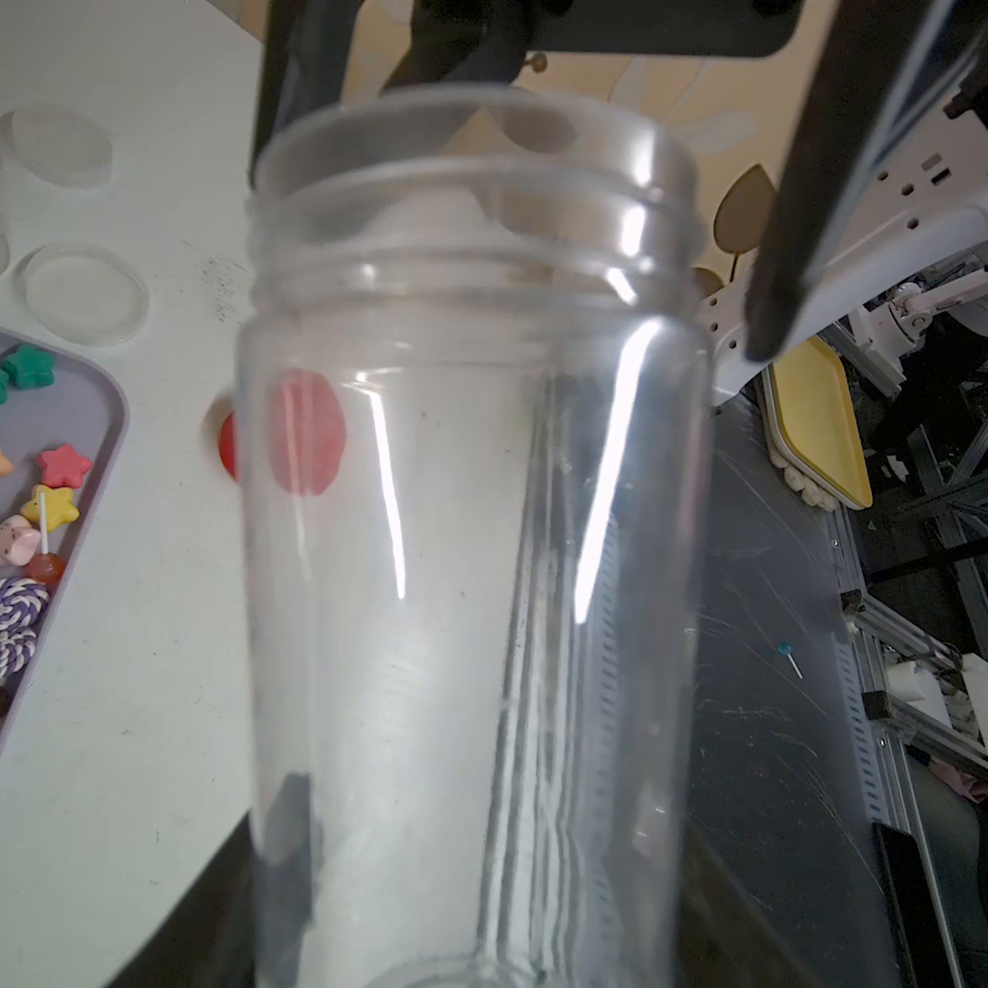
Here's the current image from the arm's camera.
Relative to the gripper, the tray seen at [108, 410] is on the left.
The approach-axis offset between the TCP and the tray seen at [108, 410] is 9.8 inches.
